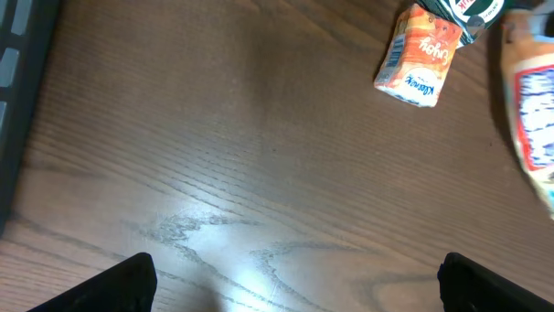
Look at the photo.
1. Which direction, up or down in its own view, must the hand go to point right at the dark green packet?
up
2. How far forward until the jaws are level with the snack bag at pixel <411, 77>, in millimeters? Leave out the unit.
185
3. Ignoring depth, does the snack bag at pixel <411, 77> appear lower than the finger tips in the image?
no
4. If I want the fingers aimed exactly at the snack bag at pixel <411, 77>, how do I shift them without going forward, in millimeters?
right 99, then up 29
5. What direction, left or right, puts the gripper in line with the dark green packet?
right
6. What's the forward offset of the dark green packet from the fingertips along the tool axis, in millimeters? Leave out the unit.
212
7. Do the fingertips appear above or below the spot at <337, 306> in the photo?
above
